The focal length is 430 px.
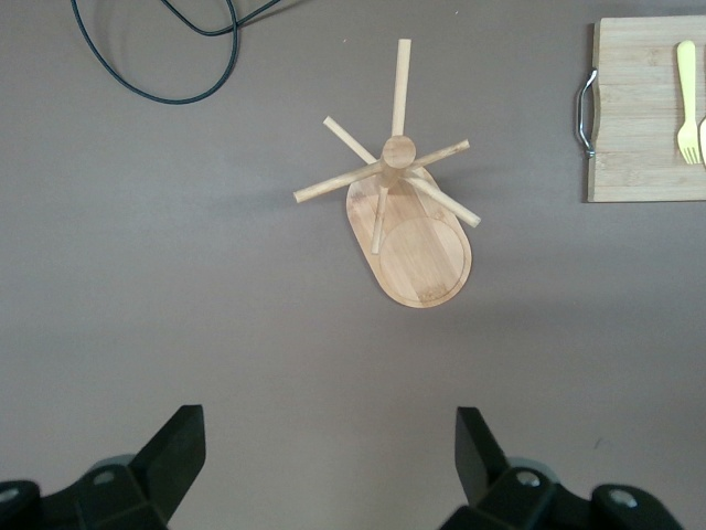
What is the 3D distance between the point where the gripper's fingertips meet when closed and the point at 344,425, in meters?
0.50

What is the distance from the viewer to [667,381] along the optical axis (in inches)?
24.60

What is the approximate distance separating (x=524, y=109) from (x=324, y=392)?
1.607 ft

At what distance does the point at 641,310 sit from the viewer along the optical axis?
2.014ft

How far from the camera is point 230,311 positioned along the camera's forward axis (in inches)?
24.31

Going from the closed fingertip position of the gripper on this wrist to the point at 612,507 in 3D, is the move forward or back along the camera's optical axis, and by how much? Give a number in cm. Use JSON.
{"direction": "back", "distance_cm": 7.2}

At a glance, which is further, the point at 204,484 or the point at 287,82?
the point at 204,484

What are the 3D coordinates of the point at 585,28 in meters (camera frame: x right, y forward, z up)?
(0.309, 0.572, 0.326)

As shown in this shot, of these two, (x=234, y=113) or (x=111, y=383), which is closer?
(x=234, y=113)

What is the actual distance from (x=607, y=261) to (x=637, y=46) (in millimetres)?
286

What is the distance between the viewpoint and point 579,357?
62.2 centimetres

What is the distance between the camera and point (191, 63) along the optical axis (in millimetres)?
582

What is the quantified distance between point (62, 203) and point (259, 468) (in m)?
0.48

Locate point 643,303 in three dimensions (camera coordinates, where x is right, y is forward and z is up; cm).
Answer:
(41.5, 61.3, -4.8)

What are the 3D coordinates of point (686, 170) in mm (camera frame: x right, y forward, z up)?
(450, 577, 135)

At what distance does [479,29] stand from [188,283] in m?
0.54

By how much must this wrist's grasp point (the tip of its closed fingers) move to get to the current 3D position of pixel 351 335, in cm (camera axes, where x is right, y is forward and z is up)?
(0.3, 45.7, -3.2)

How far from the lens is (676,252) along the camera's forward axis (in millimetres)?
605

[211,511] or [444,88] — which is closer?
[444,88]

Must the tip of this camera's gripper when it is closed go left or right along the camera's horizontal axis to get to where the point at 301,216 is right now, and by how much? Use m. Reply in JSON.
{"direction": "left", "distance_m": 0.067}

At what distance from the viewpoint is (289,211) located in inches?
23.72

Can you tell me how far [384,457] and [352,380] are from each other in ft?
0.43

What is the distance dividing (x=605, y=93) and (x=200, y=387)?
0.70 m

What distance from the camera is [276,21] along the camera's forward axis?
0.57 m

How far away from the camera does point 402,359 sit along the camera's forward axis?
62.4cm
